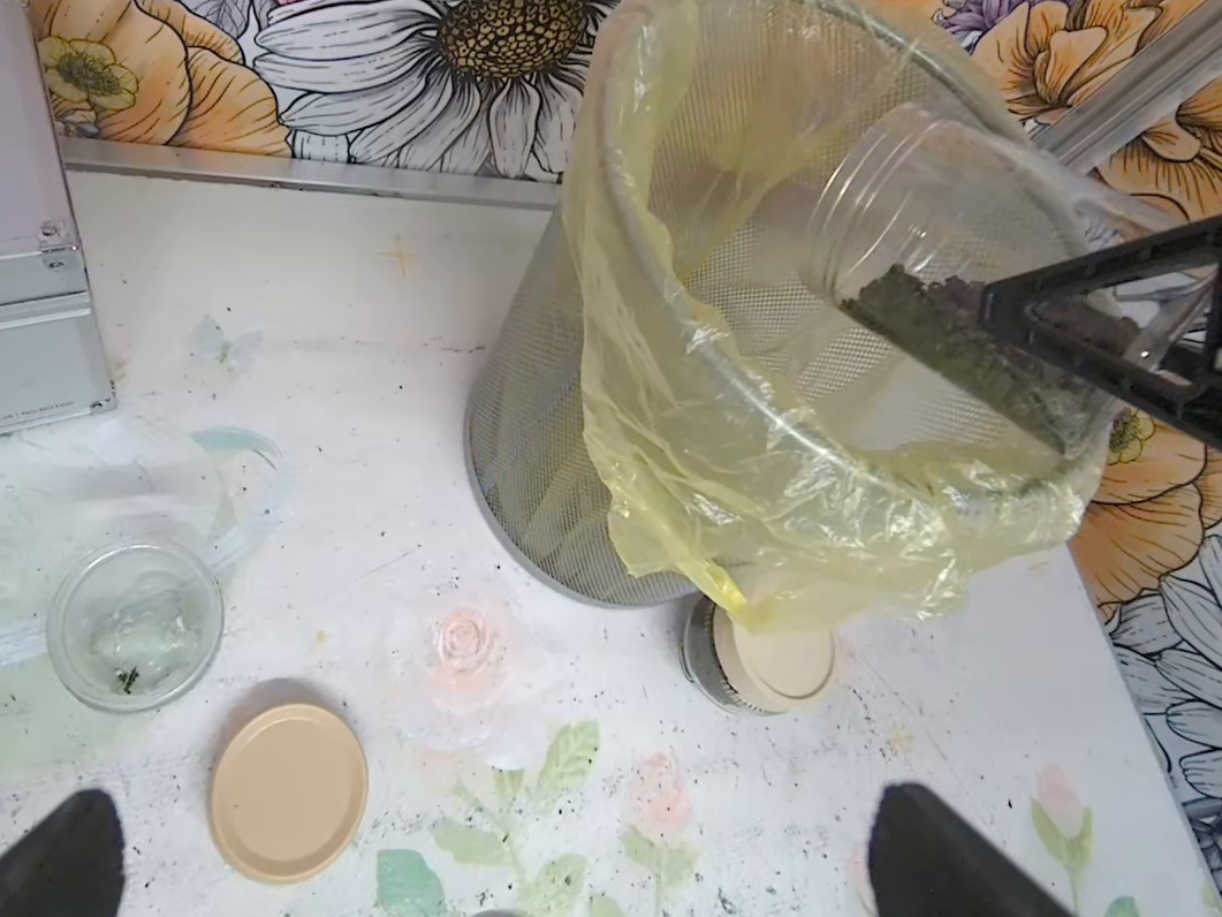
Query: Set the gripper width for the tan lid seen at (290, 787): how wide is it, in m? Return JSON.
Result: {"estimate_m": 0.078}
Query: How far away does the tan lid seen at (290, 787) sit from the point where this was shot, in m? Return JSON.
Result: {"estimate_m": 0.402}
